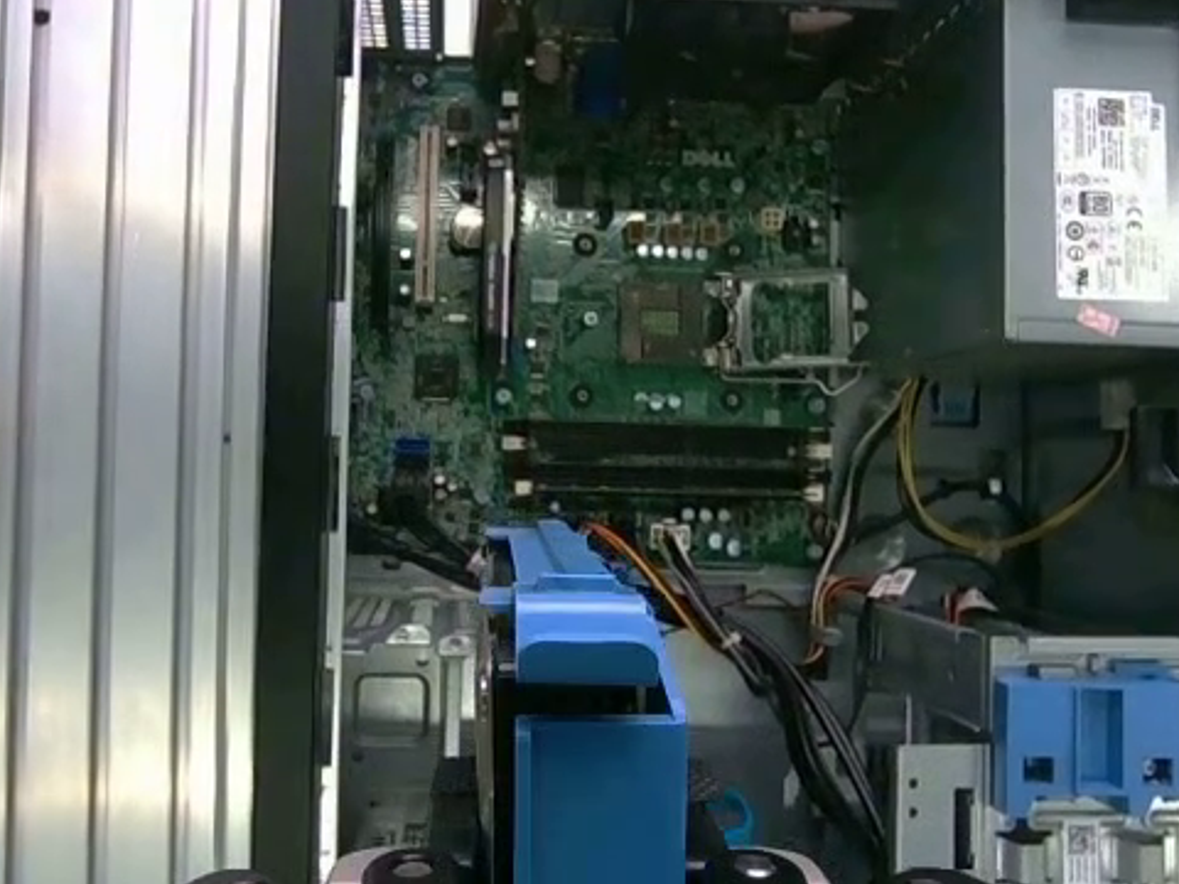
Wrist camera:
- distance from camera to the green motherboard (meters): 0.479
